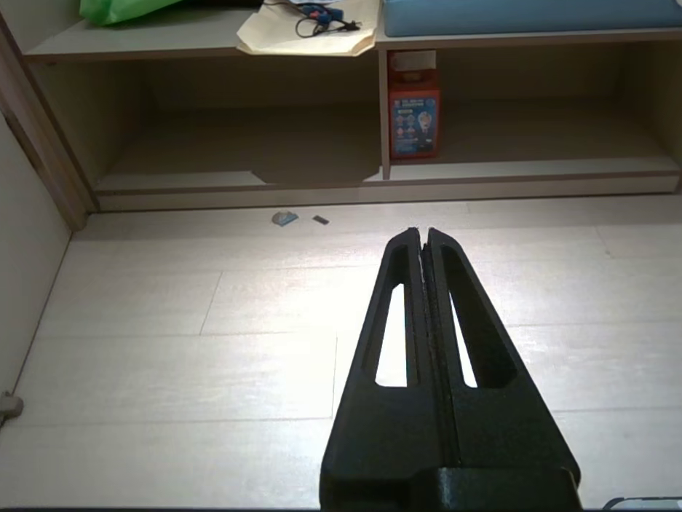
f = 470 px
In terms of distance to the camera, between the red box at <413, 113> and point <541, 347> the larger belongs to the red box at <413, 113>.
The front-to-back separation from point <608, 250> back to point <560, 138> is 0.26 meters.
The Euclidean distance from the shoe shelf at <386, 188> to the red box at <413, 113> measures 0.20 meters.
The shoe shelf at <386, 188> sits 1.25 meters from the camera.
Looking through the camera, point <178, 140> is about 1.49 meters away.
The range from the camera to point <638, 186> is 1.20 meters.
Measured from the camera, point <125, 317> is 1.05 meters away.
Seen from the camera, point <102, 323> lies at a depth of 1.04 meters.
